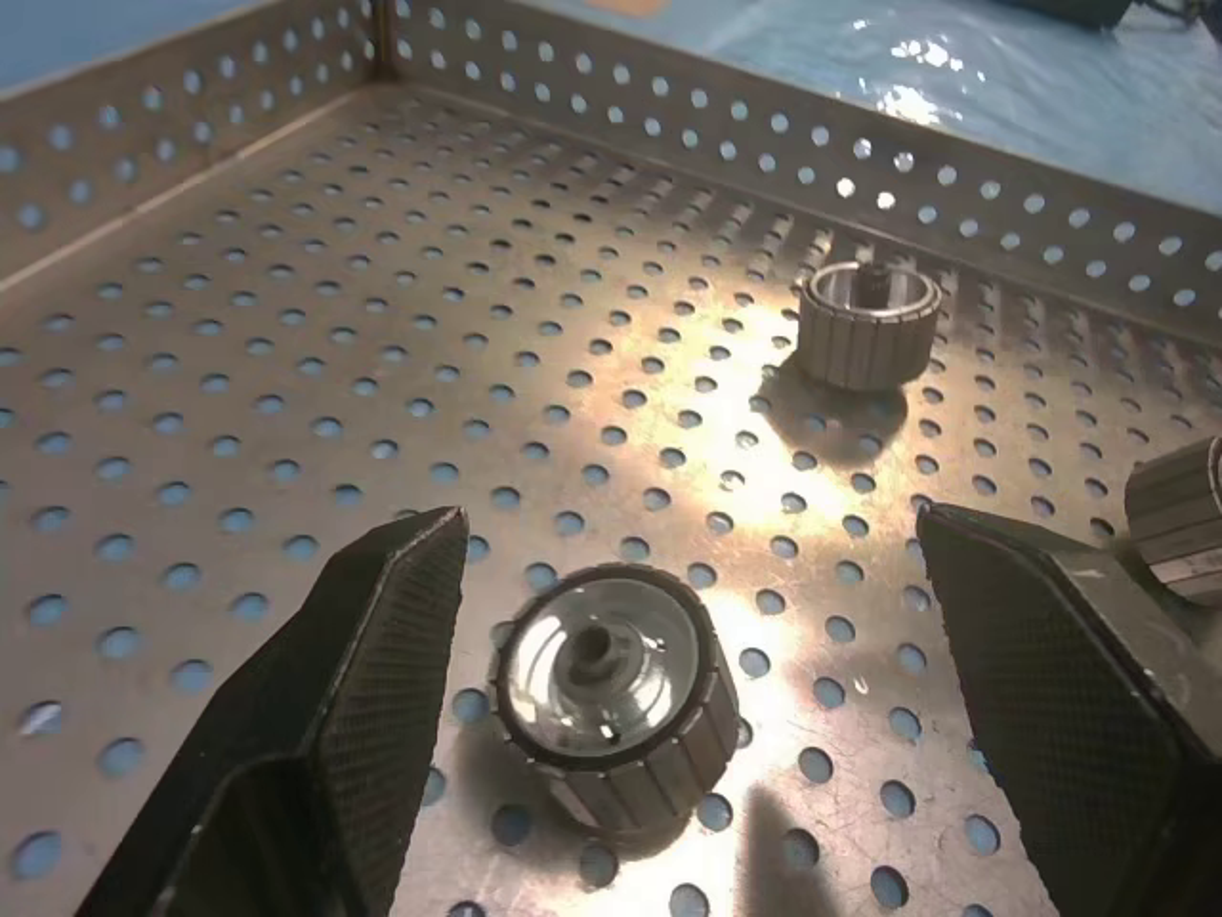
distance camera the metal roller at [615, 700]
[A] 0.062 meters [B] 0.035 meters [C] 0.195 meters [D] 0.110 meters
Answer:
[D]
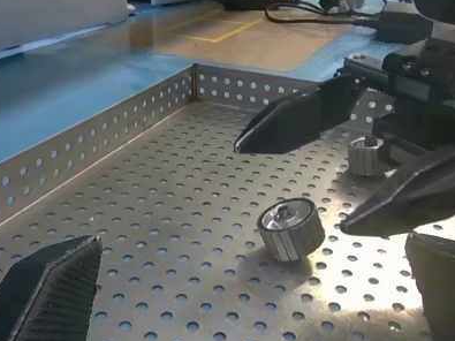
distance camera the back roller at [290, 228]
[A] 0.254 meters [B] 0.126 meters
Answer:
[A]
